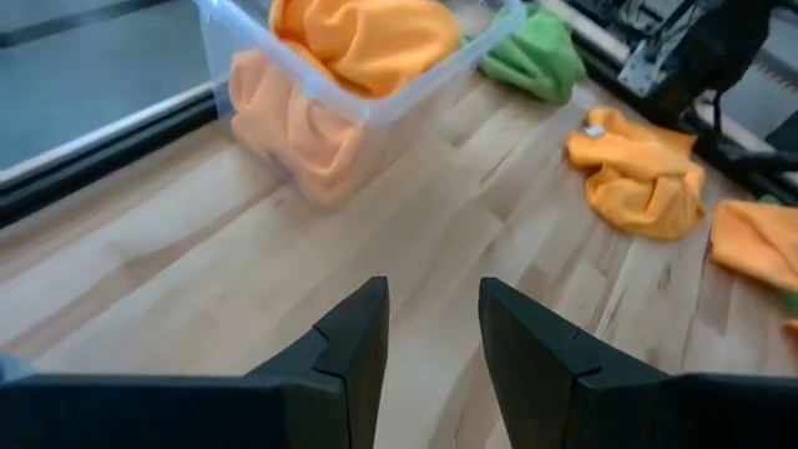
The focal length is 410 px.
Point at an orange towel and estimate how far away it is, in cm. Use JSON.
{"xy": [646, 182], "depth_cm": 48.3}
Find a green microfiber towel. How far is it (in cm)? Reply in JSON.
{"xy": [771, 201], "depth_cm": 59.4}
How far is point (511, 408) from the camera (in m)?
0.083
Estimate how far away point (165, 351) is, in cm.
27.1
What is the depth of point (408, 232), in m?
0.383
